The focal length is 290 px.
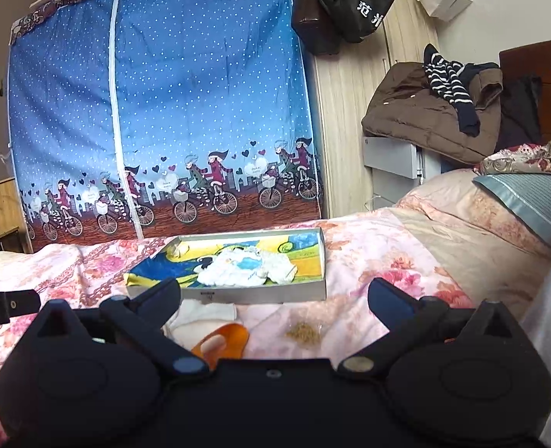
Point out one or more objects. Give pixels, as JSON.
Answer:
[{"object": "tray", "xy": [261, 292]}]

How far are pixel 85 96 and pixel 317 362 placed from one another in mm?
1520

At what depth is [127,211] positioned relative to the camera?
122.8 cm

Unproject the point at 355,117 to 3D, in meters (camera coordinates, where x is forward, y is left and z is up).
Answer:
(1.242, -0.371, 0.499)

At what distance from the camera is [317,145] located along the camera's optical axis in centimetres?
128.5

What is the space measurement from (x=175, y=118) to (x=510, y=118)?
1.304 m

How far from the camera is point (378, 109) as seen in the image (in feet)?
3.384

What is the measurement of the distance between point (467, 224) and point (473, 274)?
235 mm

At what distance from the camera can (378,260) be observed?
0.478m

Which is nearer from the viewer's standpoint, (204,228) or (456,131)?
(456,131)

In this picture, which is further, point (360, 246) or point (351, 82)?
point (351, 82)

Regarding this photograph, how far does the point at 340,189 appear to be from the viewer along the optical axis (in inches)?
52.78

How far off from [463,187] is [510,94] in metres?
0.406

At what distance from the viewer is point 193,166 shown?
122.7 cm

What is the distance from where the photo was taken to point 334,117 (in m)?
1.236

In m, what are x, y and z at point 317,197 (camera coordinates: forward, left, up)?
(1.355, -0.198, 0.128)

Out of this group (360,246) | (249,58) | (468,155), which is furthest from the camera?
(249,58)

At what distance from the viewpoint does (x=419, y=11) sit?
1.067m
